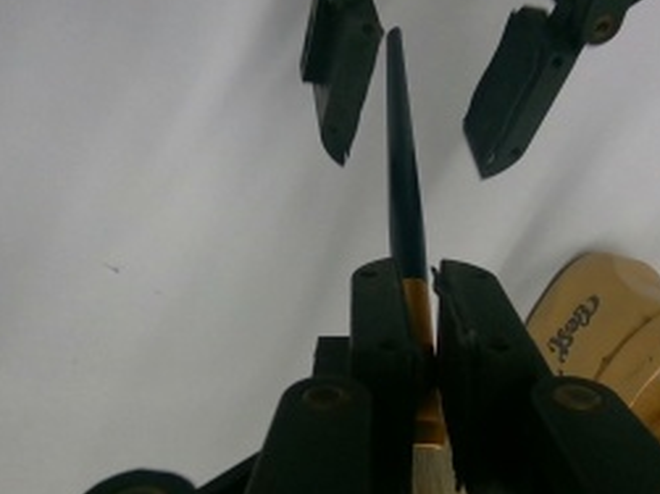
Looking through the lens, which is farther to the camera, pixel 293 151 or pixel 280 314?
pixel 280 314

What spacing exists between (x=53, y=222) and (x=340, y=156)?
4.94 inches

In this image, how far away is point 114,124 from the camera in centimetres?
20.5

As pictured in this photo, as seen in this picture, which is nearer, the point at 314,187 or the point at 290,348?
the point at 314,187

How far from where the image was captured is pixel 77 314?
8.81 inches

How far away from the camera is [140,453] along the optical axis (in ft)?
0.826

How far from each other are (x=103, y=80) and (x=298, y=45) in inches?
2.67

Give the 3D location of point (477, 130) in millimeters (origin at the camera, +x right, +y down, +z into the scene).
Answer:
(42, -33, 161)

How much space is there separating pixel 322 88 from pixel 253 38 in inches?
3.40

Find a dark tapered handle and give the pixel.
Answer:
[400,156]

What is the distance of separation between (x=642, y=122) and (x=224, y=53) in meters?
0.194

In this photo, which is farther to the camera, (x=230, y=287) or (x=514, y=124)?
(x=230, y=287)

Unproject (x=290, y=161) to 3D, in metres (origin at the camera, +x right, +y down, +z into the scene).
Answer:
(-0.015, -0.033, 0.226)

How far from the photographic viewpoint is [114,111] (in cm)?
20.3

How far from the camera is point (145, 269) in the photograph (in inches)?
8.86

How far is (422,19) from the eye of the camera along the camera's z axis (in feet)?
0.723

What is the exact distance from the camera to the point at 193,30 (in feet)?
0.660

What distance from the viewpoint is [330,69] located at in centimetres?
12.7
